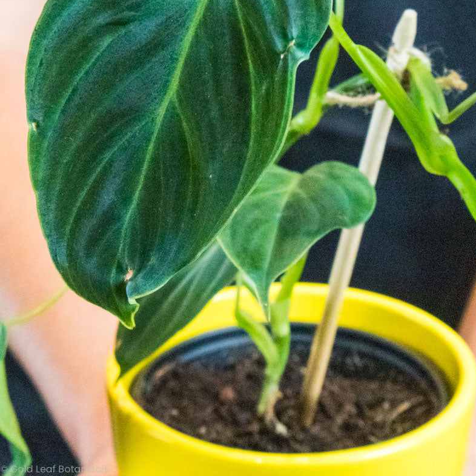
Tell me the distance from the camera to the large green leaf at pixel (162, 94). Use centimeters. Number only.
25.6

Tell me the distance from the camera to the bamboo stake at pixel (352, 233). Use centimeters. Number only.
36.3

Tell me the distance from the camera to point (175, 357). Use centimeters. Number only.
40.6

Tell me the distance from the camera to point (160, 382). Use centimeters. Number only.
38.9

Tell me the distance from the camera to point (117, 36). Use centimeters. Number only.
25.5

